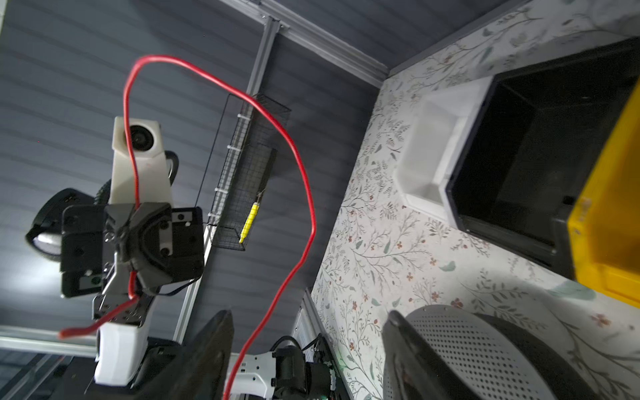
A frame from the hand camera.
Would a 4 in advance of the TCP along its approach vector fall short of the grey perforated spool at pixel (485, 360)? No
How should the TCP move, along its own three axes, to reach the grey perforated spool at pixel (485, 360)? Move 16.8 cm to the right, 13.7 cm down and 5.9 cm forward.
